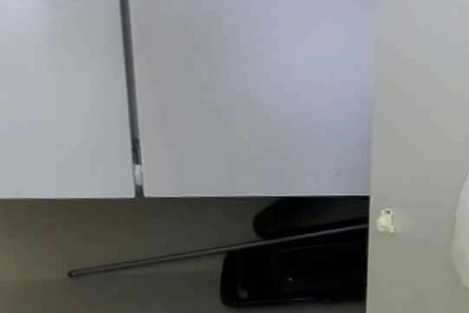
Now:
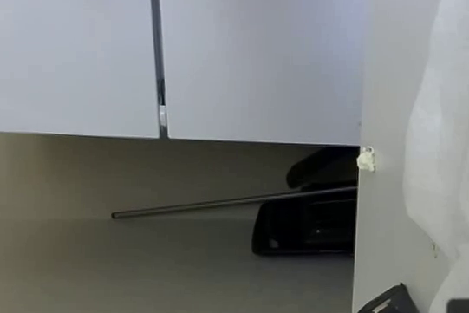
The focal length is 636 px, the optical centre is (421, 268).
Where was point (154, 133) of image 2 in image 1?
[129, 192]
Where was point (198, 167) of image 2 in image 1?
[157, 220]
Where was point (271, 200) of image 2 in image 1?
[237, 250]
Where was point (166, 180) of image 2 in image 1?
[124, 235]
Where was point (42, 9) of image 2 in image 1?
[10, 73]
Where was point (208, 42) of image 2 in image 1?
[184, 100]
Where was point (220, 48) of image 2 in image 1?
[196, 106]
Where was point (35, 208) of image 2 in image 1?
out of view
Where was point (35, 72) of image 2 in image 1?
[3, 137]
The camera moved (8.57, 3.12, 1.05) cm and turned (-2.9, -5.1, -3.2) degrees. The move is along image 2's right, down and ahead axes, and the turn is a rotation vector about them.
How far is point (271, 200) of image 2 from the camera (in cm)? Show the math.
Match in image 1: (237, 250)
Lens distortion: small
Corrected for the turn = (237, 250) rotated by (2.9, 5.1, 3.2) degrees = (299, 210)
Parallax in x = 299 - 271 = 28 px
Pixels from centre = 299 - 421 = -122 px
Depth = (focal length × move right - pixels from centre × move ahead) / parallax = (636 × 8.57 - (-122) × 1.05) / 28 = (5450.52 - (-128.1)) / 28 = 5578.62 / 28 = 199.2 cm
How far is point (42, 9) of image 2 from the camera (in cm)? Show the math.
Match in image 1: (10, 73)
Lens distortion: small
Corrected for the turn = (10, 73) rotated by (2.9, 5.1, 3.2) degrees = (92, 28)
Parallax in x = 92 - 42 = 50 px
Pixels from centre = 92 - 421 = -329 px
Depth = (focal length × move right - pixels from centre × move ahead) / parallax = (636 × 8.57 - (-329) × 1.05) / 50 = (5450.52 - (-345.45)) / 50 = 5795.97 / 50 = 115.9 cm
